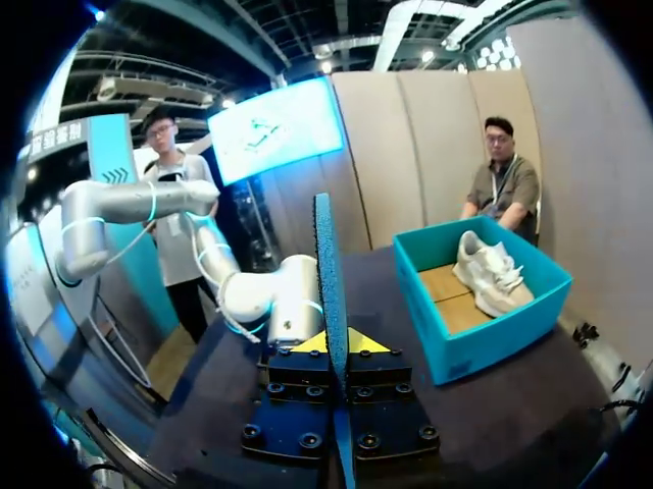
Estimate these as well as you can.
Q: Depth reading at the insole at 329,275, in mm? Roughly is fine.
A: Around 94 millimeters.
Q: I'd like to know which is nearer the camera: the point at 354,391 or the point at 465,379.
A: The closer one is the point at 354,391.
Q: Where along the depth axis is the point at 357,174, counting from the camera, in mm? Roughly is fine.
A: 1725 millimeters, roughly.
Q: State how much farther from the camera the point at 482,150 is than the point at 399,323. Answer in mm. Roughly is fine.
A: The point at 482,150 sits 1217 millimeters further back.
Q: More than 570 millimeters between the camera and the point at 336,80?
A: yep
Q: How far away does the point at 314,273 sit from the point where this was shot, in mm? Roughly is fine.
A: It's about 429 millimeters away.
